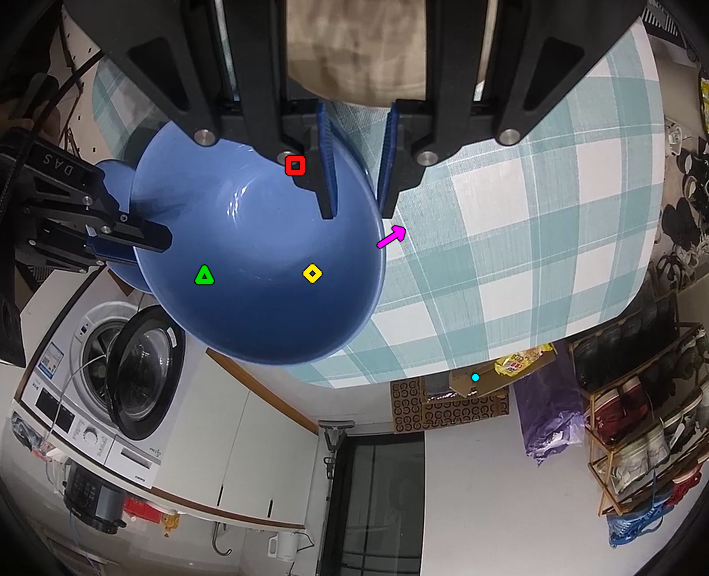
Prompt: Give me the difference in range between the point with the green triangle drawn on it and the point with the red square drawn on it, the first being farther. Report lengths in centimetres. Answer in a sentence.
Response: The point with the green triangle drawn on it is farther by 11.2cm.

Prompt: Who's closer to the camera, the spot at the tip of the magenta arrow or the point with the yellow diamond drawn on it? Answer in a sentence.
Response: The closer one is the point with the yellow diamond drawn on it.

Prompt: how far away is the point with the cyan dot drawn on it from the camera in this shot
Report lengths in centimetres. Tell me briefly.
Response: Approximately 85.1cm.

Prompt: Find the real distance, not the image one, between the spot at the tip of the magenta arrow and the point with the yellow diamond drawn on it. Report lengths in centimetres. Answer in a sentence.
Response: They're about 12.2cm apart.

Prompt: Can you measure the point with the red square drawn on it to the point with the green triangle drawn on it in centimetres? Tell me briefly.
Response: About 15.5cm apart.

